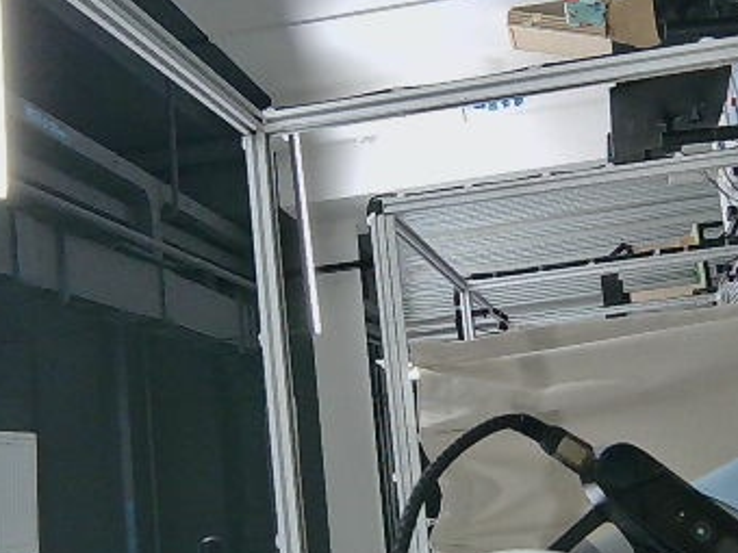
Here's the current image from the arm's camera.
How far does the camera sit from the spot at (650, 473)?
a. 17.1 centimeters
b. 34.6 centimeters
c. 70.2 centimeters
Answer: b
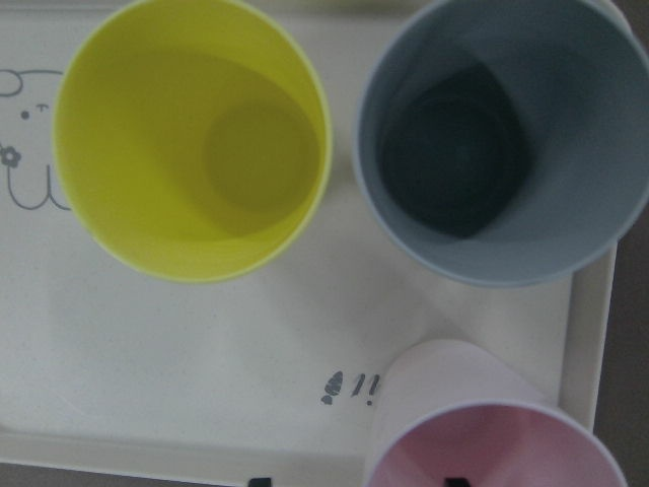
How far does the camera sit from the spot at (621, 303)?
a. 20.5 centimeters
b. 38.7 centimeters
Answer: a
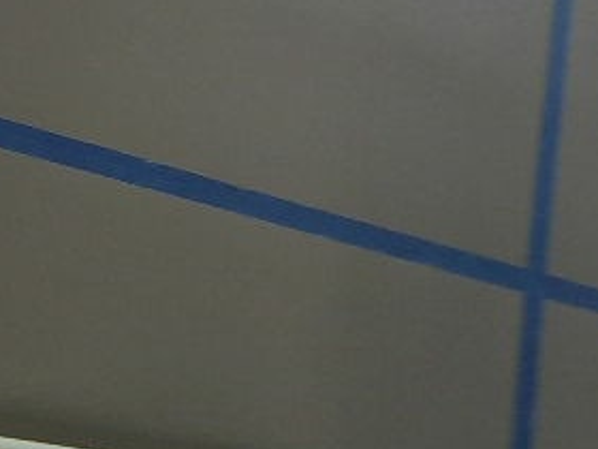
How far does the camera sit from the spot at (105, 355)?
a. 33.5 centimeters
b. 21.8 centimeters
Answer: a
